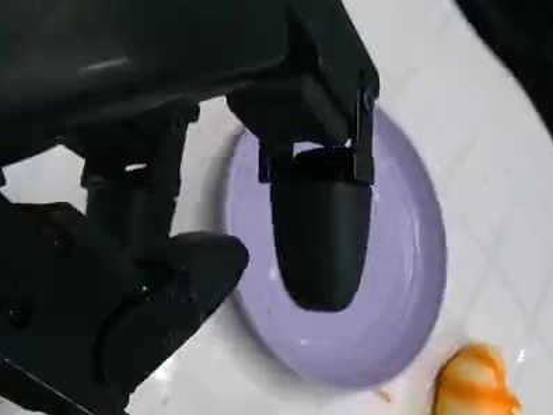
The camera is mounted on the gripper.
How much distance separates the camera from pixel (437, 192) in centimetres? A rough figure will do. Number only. 48
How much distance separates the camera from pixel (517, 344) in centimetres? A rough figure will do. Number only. 51
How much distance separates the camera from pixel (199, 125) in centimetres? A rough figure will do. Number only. 34
